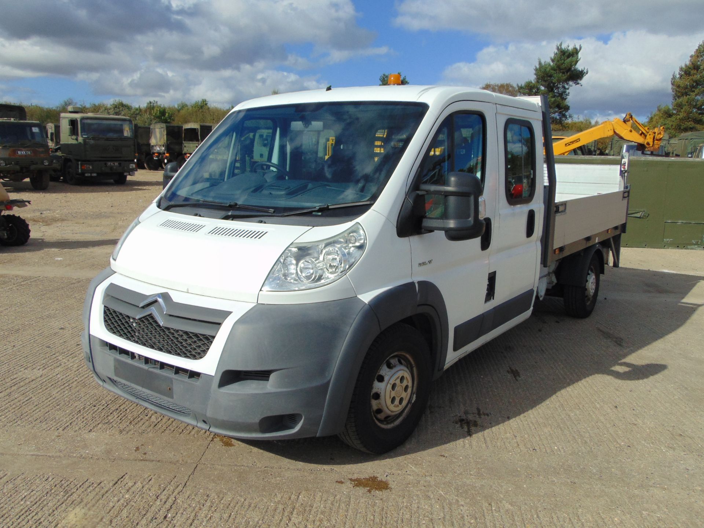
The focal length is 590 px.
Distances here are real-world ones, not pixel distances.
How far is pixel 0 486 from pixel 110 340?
91 centimetres

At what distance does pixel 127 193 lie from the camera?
1988 cm

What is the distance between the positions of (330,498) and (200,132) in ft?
93.7

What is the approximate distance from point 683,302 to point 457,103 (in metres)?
5.26

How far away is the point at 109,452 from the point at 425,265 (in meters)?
2.12

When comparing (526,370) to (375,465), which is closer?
(375,465)

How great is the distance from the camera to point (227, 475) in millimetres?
3191

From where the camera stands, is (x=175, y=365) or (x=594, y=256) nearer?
(x=175, y=365)

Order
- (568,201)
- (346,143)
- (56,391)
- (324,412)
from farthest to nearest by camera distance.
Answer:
(568,201) > (56,391) > (346,143) > (324,412)

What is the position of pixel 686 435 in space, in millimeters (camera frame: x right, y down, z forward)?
(2199, 1128, 3861)

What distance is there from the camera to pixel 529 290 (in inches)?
190

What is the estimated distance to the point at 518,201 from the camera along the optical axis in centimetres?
441

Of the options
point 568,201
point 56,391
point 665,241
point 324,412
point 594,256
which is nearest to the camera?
point 324,412

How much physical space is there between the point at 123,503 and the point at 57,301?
13.9 feet

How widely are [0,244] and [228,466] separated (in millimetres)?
8362

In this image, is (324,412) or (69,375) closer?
(324,412)

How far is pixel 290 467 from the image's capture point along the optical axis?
3.29 m

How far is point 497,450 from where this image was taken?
356 cm

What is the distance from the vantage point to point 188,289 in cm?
299

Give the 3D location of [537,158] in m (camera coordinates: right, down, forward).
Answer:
(1.50, -0.86, 4.76)

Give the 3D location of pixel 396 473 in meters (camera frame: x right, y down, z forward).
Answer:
(0.25, 1.16, 3.25)

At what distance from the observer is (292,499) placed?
298 cm

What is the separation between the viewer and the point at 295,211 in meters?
3.21
